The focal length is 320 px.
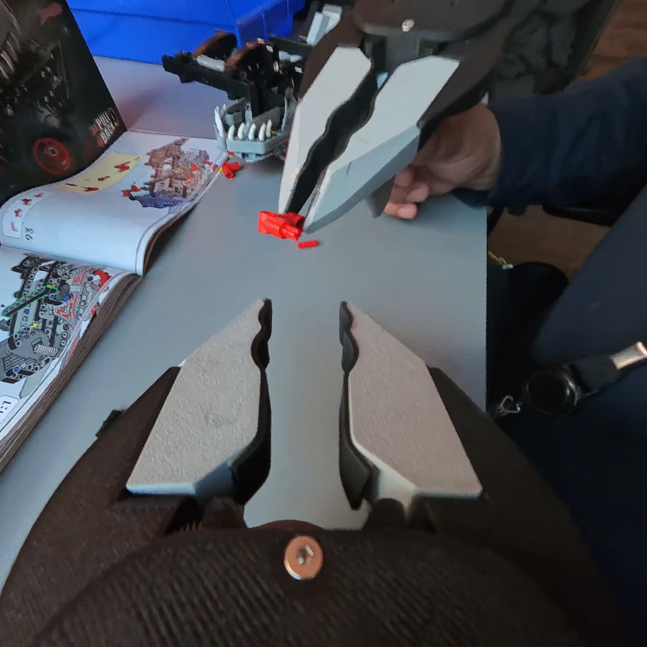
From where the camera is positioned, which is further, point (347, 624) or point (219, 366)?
point (219, 366)

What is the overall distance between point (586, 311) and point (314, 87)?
187 mm

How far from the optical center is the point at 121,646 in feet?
0.127

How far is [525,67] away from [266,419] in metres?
1.263

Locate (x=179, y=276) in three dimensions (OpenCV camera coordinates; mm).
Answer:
(-106, -34, 230)

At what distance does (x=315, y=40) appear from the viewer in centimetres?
28.1

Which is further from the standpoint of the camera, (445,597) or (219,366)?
(219,366)

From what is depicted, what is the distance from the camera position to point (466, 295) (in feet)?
0.734

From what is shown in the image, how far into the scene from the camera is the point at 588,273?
0.650 ft

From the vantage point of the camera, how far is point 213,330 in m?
0.204

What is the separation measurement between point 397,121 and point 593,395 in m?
0.165

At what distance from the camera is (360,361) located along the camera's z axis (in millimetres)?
97

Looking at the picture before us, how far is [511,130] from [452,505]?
28.3cm

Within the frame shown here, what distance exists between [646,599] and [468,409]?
14.2cm

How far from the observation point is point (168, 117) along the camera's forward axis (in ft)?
1.190

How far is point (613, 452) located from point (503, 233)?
1.292 meters

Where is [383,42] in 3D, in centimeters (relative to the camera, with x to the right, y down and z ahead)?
(3.0, -14.2, 16.9)

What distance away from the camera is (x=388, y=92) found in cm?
15.1

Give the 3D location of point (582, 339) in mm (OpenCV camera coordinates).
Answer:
(140, 9, 183)

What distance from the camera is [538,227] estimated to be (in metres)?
1.287
